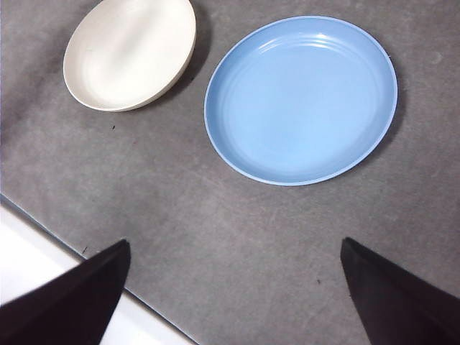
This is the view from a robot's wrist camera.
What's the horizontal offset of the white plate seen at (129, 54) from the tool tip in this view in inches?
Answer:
left: 5.8 inches
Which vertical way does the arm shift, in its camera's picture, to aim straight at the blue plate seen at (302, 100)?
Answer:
up
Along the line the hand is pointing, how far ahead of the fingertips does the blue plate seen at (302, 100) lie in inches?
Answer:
roughly 10.2 inches
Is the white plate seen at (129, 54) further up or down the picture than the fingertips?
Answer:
up
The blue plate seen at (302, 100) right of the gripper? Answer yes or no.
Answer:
yes
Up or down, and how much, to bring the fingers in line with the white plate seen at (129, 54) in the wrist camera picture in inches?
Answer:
up: 2.4 inches
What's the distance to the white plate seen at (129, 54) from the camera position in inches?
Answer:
roughly 17.9 inches
